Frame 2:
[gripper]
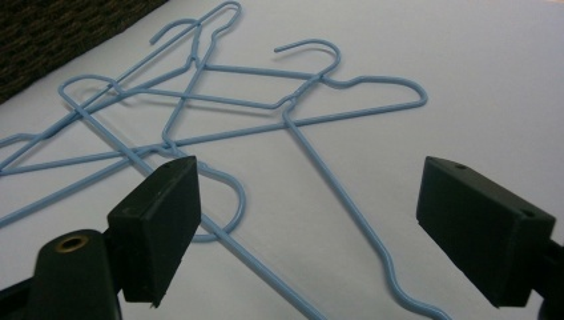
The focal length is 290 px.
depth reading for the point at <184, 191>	3.3 inches
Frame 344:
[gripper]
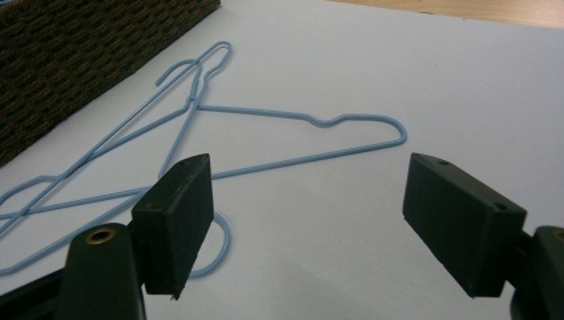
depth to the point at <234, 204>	9.2 inches
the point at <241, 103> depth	12.1 inches
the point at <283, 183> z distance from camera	9.3 inches
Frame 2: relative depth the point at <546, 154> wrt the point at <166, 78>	-3.7 inches
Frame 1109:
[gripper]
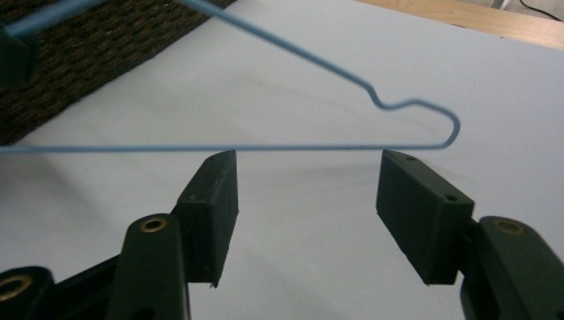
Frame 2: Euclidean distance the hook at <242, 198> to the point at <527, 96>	9.2 inches
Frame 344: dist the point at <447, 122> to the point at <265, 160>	6.2 inches
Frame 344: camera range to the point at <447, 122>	9.5 inches
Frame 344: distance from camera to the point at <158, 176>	10.5 inches
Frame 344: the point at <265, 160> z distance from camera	10.0 inches
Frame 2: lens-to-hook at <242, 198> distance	7.9 inches
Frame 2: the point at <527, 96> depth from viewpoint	8.9 inches
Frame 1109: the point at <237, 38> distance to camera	14.7 inches
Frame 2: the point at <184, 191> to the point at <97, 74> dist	11.7 inches
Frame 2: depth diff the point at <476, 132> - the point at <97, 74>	-3.8 inches
